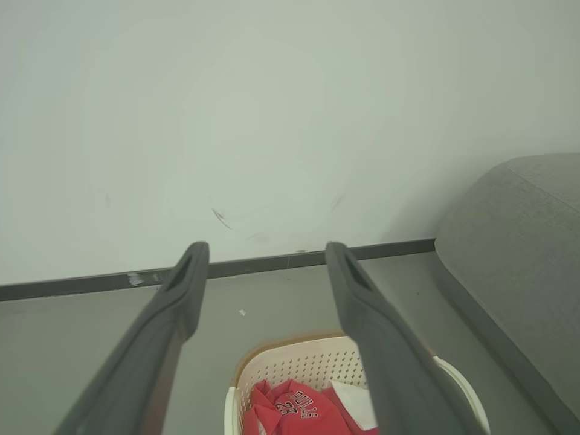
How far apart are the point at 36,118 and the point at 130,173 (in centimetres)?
15.8

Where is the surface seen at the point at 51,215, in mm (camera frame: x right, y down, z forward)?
(-448, -2, 521)

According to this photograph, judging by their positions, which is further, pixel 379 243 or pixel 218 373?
pixel 379 243

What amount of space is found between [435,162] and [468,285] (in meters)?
0.259

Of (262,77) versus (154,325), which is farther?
(262,77)

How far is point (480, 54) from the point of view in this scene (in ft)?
1.692

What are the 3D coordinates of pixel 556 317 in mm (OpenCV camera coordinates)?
(375, 141, 424)

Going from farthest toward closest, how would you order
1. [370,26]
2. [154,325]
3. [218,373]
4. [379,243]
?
1. [379,243]
2. [218,373]
3. [370,26]
4. [154,325]

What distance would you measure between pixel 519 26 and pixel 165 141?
638 mm

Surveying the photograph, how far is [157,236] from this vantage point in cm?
60.5

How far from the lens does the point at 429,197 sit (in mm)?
713

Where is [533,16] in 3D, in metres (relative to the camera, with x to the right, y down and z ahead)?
(0.416, -0.343, 0.491)

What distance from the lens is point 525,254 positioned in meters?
0.466

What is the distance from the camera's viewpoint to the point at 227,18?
40.1cm

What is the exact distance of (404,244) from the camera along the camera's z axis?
80.6 centimetres

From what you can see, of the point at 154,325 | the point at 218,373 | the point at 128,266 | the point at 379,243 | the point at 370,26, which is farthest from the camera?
the point at 379,243

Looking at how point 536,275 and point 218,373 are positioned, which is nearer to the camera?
point 536,275

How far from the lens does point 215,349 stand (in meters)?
0.562

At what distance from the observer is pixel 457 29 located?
18.95 inches

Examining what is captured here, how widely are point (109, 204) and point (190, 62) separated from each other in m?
0.304

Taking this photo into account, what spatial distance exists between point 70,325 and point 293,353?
1.547ft

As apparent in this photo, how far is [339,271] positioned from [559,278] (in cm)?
49.5

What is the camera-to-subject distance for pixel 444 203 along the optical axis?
73.8cm
